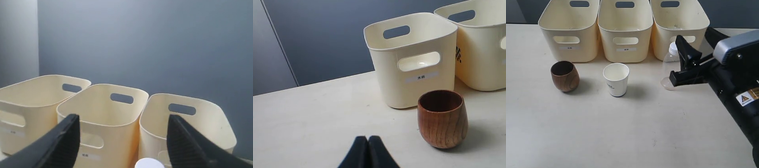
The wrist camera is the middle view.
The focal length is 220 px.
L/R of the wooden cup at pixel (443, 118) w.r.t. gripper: Right.
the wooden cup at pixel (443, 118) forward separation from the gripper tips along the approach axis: 0.202 metres.
